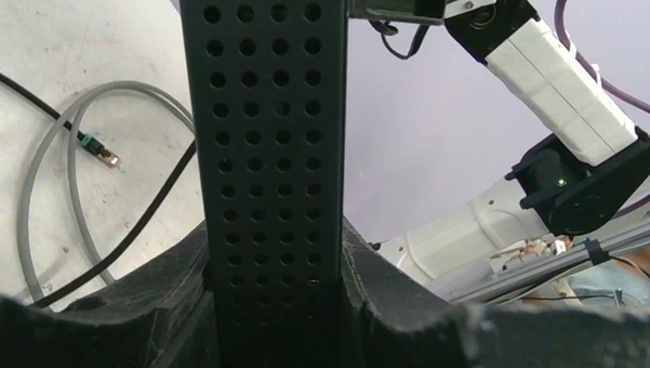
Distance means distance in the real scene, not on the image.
Measure point (132, 119) to point (645, 286), straight line. No need to be exact.
About 0.88 meters
What's the camera's distance to point (529, 70)? No need to be exact.
About 0.40 meters
distance from camera to point (263, 41)? No need to be exact.
About 0.07 meters
Give me the range from the camera to point (645, 286). No need to be exact.
About 0.85 meters
